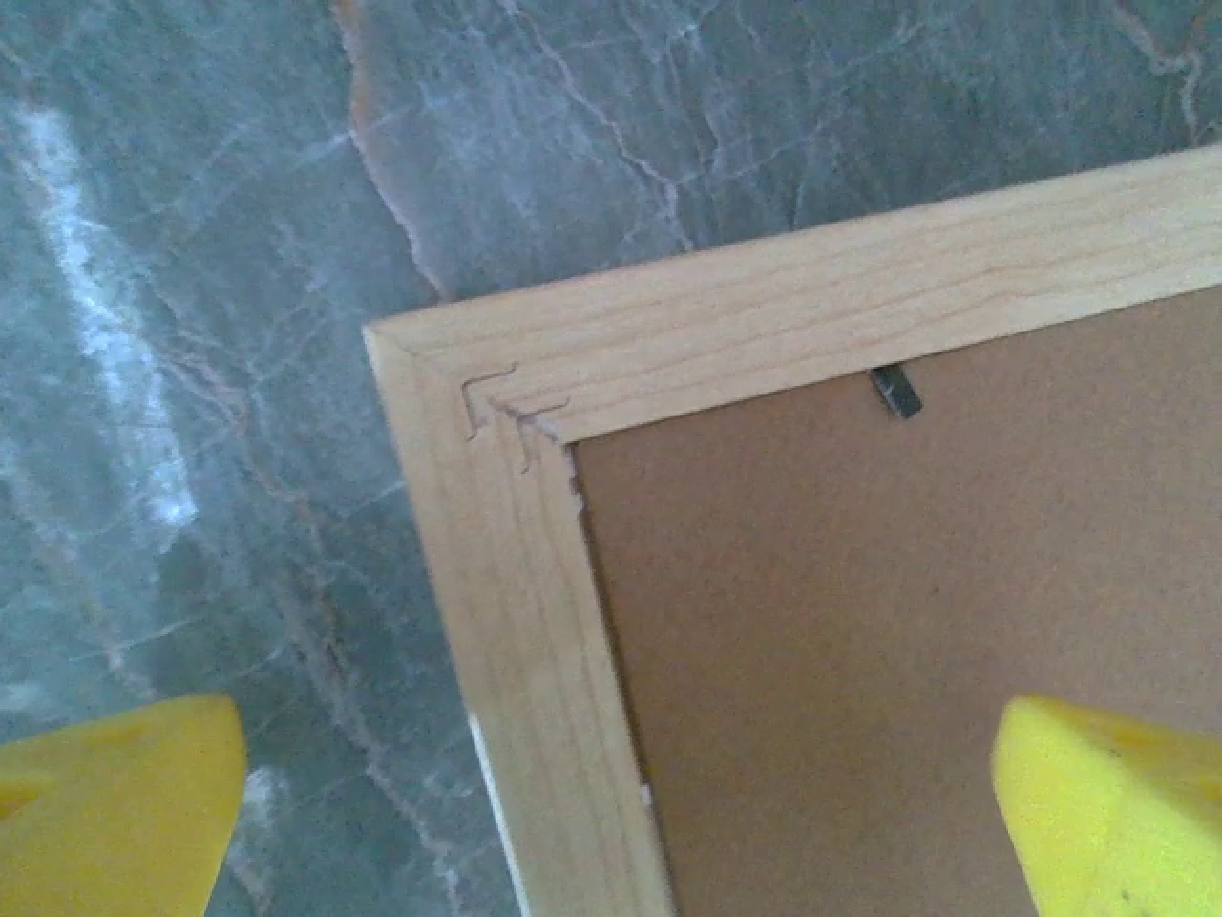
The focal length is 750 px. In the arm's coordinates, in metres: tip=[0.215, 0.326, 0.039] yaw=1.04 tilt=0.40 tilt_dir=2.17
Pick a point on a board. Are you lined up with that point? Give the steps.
Board: pixel (860, 633)
Going straight down, the gripper lands at: (604, 689)
Error right in the picture ≈ 0.045 m
Error up in the picture ≈ 0.003 m
Picture right, in the arm's axes = (cos(yaw), sin(yaw)) = (cos(1.04), sin(1.04)) = (0.506, 0.862)
Picture up, in the arm's axes = (-sin(yaw), cos(yaw)) = (-0.862, 0.506)
Move = error right × picture right + error up × picture up = 0.045 × (0.506, 0.862) + 0.003 × (-0.862, 0.506) = (0.020, 0.040) m
Goal = tip + move = (0.215, 0.326) + (0.020, 0.040) = (0.235, 0.366) m
Length of the move = √(0.020² + 0.040²) = 0.045 m
Lined up (within 0.02 m)? 0.045 ≥ 0.02, so no
